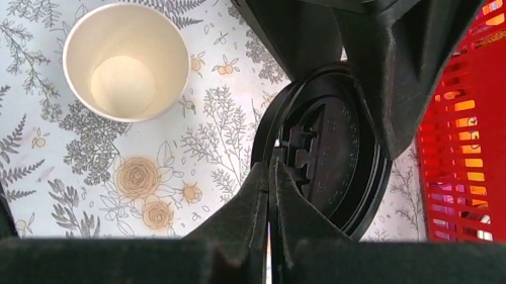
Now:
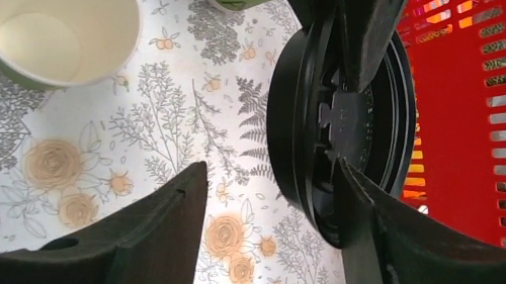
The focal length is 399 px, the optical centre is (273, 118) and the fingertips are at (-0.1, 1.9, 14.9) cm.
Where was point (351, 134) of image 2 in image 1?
[334, 165]
